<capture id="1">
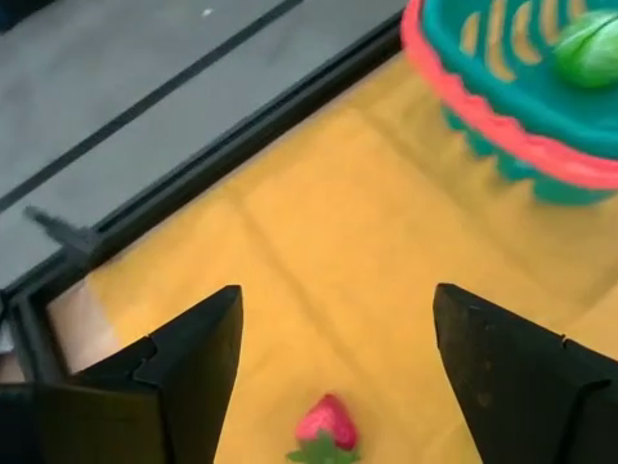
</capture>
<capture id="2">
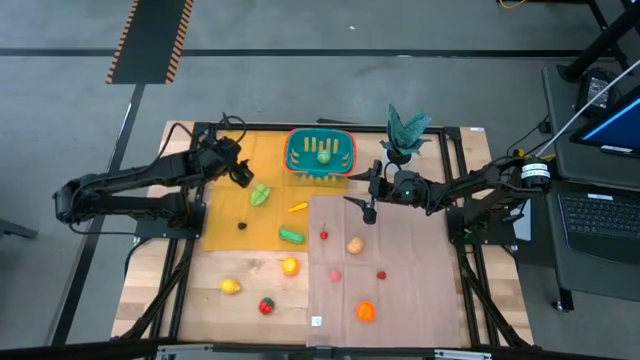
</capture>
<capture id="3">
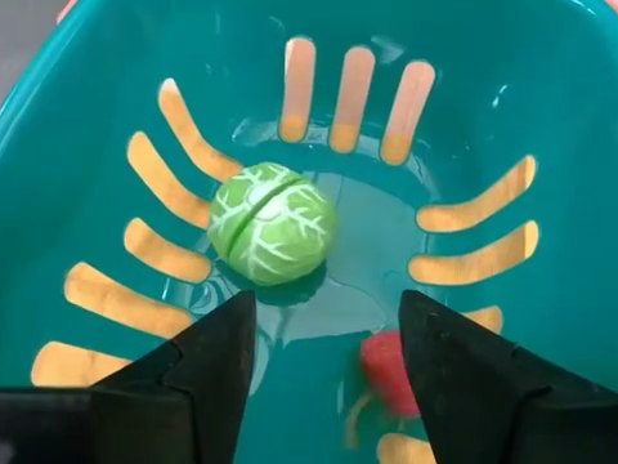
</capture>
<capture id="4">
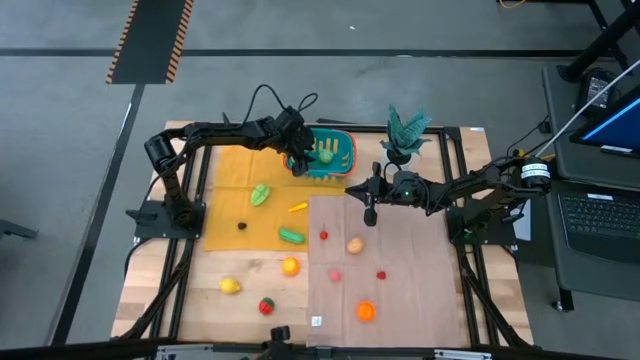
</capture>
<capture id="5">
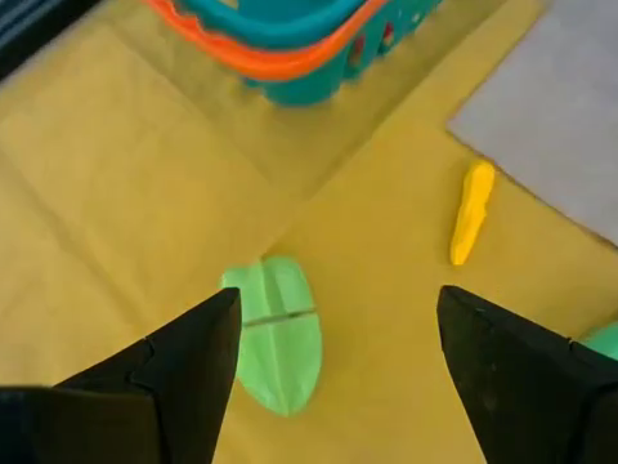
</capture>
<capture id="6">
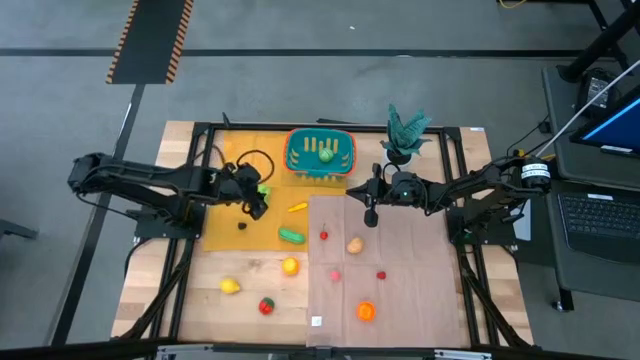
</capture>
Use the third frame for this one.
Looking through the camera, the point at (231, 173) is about 205 millimeters away.
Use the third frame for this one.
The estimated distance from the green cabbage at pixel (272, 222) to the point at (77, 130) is 66 millimeters.
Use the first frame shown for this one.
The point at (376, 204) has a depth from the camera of 288 millimeters.
